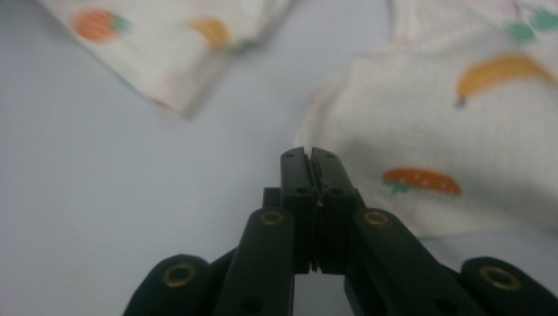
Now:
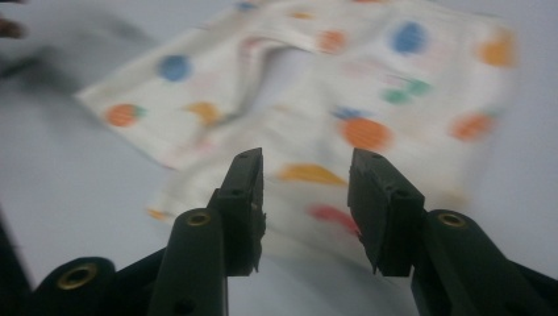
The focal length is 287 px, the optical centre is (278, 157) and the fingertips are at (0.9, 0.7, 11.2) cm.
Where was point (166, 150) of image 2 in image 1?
[156, 80]
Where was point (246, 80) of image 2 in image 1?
[278, 1]
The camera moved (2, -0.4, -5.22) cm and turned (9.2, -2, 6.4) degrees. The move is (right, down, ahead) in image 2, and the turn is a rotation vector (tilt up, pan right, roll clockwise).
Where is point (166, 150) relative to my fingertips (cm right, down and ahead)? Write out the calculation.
In image 1: (156, 80)
Lens distortion: small
With the camera's turn undone = (156, 80) rotated by (-9.2, 2, -6.4) degrees = (166, 141)
Parallax in y = 141 − 150 = -9 px, too small to triangulate
Estimated depth ≈ 21.2 cm
Right of the camera = (x − centre x) × depth ÷ focal length = (166 − 278) × 21.2 ÷ 287 = -8.3 cm
Down from the camera = (y − centre y) × depth ÷ focal length = (150 − 157) × 21.2 ÷ 287 = -0.5 cm
From the fingertips = (right, down, depth) − fingertips = (-8.3, -0.5, 21.2) − (0.9, 0.7, 11.2) = (-9.2, -1.2, 10.0) cm
If I closed now, would that point be between the fingertips? no
